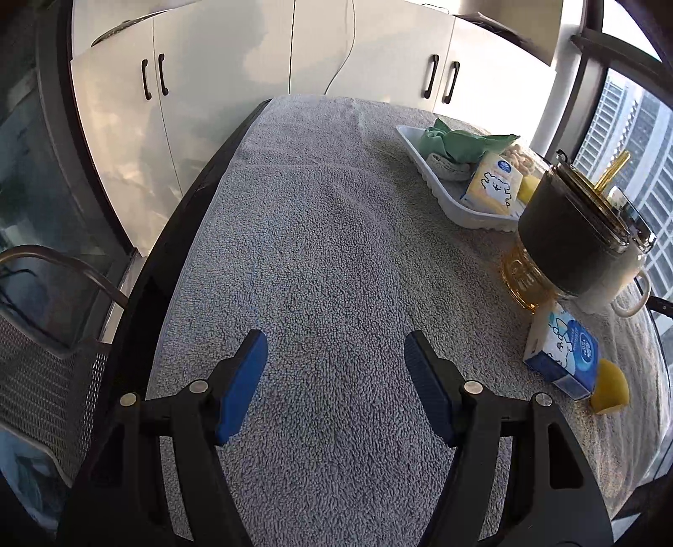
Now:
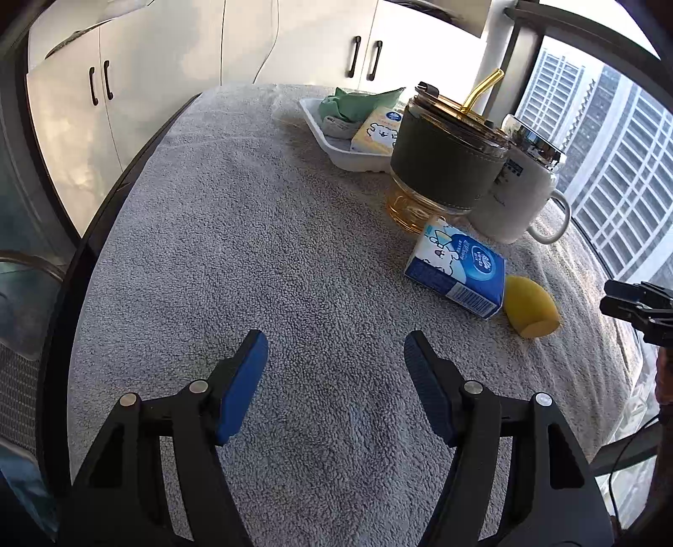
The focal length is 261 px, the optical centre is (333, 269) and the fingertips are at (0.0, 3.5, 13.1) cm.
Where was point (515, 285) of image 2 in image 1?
[603, 369]
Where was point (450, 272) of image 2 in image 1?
[565, 365]
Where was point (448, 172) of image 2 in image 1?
[579, 262]
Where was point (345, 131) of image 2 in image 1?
[451, 173]
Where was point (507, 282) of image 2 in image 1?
[599, 368]
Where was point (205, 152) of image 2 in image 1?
[297, 180]
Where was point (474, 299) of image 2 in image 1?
[574, 386]
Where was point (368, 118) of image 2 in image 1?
[480, 166]
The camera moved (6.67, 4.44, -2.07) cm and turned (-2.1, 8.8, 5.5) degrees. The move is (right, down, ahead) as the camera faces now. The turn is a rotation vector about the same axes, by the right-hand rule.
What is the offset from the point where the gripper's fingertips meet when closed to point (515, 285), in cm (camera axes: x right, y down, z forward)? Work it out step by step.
Match in image 1: (603, 369)
Lens distortion: too large to triangulate
Depth by eye: about 16.2 cm
Right of the camera: about 13.7 cm
Down from the camera: about 1.2 cm
Offset = (right, down, depth) - fingertips = (13.7, 1.2, 16.2) - (0.0, 3.5, 13.1) = (13.7, -2.3, 3.1) cm
If I closed now, would that point be between the fingertips? no
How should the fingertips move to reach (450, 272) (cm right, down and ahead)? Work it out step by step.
Match in image 1: (565, 365)
Lens distortion: too large to triangulate
Depth by eye: about 16.1 cm
Right of the camera: about 7.7 cm
Down from the camera: about 0.2 cm
Offset = (right, down, depth) - fingertips = (7.7, 0.2, 16.1) - (0.0, 3.5, 13.1) = (7.7, -3.3, 3.0) cm
If I closed now, would that point be between the fingertips? no
